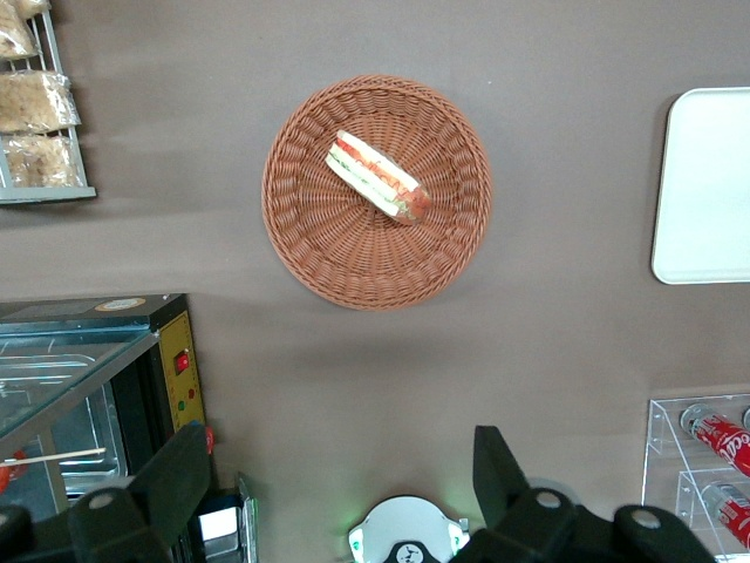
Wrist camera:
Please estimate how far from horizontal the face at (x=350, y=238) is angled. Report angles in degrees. approx. 2°
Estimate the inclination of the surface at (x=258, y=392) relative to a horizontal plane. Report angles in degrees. approx. 0°
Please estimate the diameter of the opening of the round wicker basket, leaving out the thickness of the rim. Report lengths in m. approx. 0.27 m
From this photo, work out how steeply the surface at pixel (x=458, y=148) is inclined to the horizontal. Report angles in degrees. approx. 60°
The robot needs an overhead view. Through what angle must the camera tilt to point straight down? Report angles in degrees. approx. 13°
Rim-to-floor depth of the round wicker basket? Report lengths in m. approx. 0.04 m
